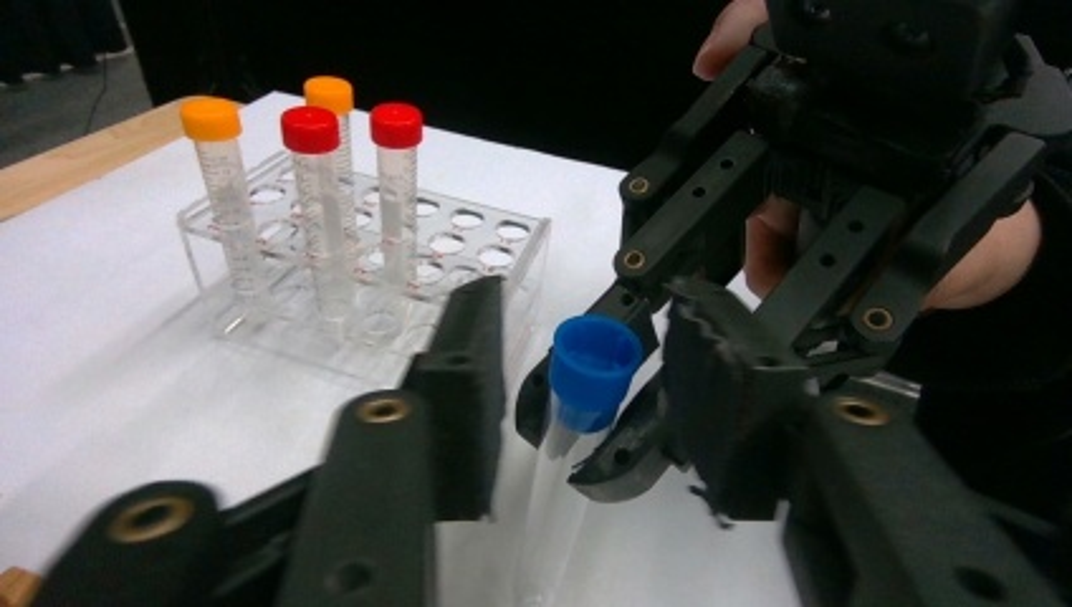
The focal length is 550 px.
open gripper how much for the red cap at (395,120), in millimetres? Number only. 19
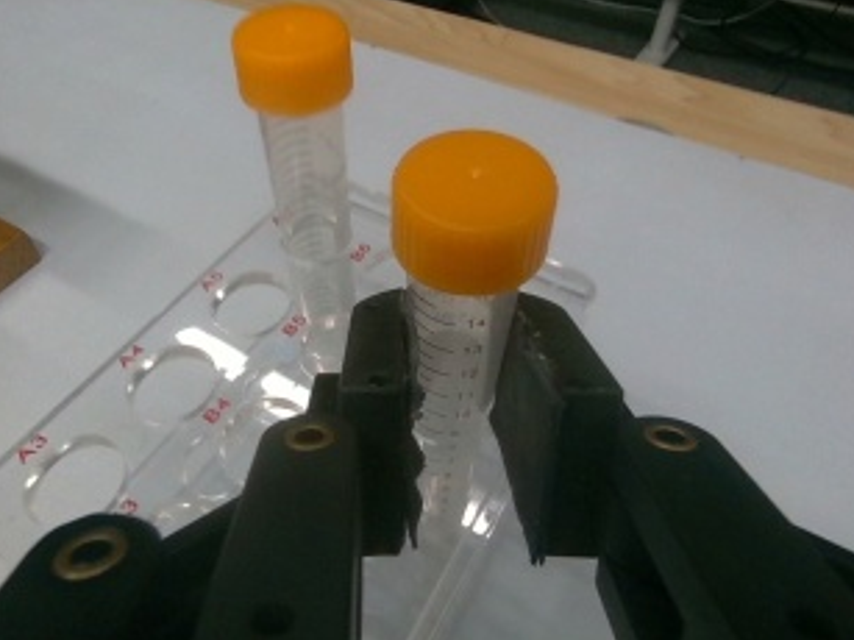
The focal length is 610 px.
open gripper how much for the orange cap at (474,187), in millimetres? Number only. 16
